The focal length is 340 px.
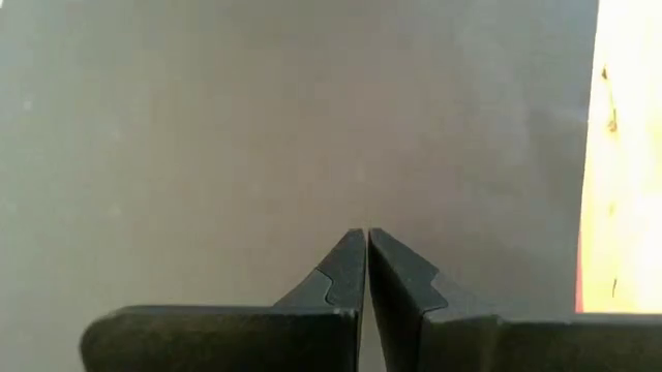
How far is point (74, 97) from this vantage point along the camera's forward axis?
0.19 m

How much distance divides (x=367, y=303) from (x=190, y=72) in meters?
0.15

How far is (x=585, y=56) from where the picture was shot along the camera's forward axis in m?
0.12

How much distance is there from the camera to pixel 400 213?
4.85 inches

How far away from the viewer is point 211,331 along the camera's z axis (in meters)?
0.04

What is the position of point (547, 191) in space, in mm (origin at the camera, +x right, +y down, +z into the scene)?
(71, 1, 111)

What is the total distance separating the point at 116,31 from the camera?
190 millimetres

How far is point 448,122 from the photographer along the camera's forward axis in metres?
0.12

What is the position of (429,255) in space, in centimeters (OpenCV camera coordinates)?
(3.4, 2.3, 11.8)

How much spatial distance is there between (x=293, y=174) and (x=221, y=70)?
6.7 cm

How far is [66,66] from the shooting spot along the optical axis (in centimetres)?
19.6

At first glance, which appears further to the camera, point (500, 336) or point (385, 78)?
point (385, 78)

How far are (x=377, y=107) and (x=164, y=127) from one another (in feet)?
0.35

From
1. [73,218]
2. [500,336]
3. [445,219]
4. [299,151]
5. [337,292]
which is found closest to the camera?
[500,336]

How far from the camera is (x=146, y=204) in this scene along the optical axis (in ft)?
0.52

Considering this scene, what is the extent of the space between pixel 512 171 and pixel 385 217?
47 mm

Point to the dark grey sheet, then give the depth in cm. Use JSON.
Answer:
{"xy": [290, 134], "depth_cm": 14.3}

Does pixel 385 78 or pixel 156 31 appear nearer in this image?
pixel 385 78
